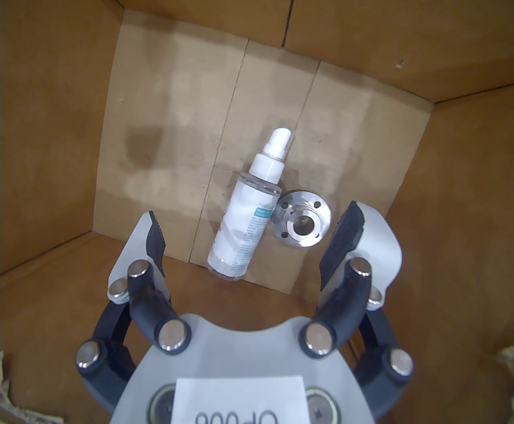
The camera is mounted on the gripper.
Edge to edge, the white spray bottle at pixel 249,213 spans 36 mm.
The object referred to as the white spray bottle at pixel 249,213 is roughly 130 mm long.
The scene depth at the white spray bottle at pixel 249,213 is 151 mm.
Measured from the camera, the round metal flange at pixel 302,223 is 177 mm away.
